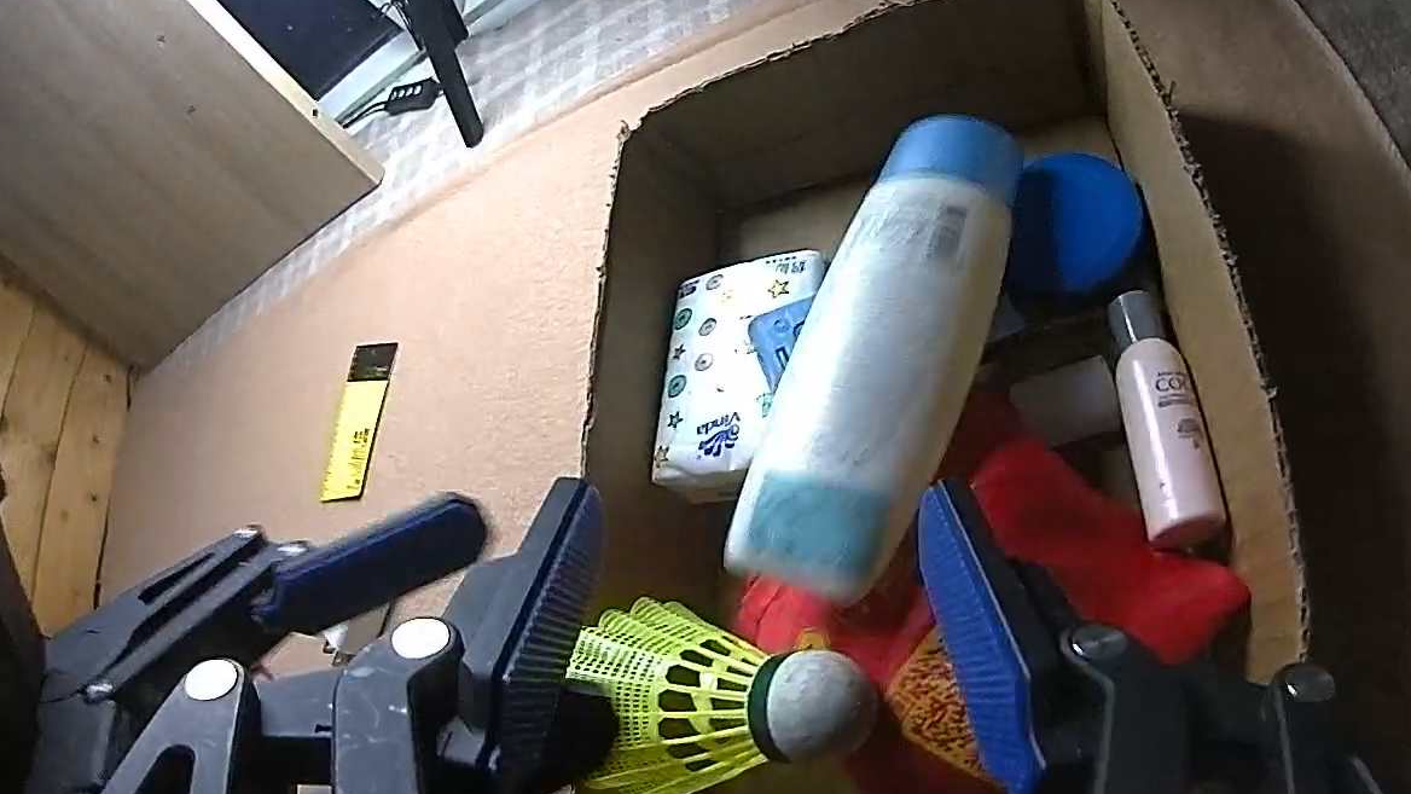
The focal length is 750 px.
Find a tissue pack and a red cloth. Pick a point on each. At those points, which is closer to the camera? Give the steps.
Tissue pack: pixel (719, 360), depth ≈ 22.7 cm
Red cloth: pixel (1093, 529), depth ≈ 15.7 cm
Depths: 15.7 < 22.7
Closer: red cloth
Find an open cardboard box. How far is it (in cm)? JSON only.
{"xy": [892, 77], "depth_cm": 23.6}
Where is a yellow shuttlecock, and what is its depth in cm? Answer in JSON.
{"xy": [683, 711], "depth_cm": 15.3}
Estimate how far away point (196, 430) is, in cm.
53.5
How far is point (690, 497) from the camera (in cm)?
22.7
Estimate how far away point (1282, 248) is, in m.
0.189
